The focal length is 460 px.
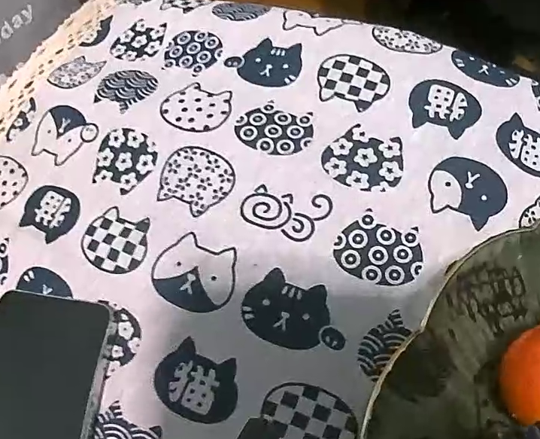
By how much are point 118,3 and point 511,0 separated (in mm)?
330

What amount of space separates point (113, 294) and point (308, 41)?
0.570 ft

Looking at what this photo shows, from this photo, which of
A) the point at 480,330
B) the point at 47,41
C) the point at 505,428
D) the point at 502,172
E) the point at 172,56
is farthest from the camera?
the point at 47,41

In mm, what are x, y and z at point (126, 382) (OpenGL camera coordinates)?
(-67, -68, -192)

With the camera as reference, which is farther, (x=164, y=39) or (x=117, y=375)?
(x=164, y=39)

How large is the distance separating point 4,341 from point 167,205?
4.27 inches

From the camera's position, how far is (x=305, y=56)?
259 mm

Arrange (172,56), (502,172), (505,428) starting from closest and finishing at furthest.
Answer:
(505,428), (502,172), (172,56)

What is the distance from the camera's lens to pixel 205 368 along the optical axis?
192 millimetres

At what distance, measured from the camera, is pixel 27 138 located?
0.870 ft

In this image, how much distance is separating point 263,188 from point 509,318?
0.134 meters

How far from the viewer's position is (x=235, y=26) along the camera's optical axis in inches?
11.05

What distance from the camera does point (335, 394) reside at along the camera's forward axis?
180mm

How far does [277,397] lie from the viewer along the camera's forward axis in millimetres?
182

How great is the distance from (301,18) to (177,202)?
0.136 metres

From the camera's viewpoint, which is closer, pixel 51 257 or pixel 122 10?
pixel 51 257

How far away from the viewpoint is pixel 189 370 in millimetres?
192

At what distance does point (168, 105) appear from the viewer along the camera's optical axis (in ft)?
0.853

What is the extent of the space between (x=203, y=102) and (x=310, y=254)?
0.111m

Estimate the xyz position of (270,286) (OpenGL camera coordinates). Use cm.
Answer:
(0.0, -3.0, -20.8)

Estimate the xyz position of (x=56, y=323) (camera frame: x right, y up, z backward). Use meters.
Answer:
(-0.105, -0.043, -0.201)

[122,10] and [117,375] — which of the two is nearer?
[117,375]

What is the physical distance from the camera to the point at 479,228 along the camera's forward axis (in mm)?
202
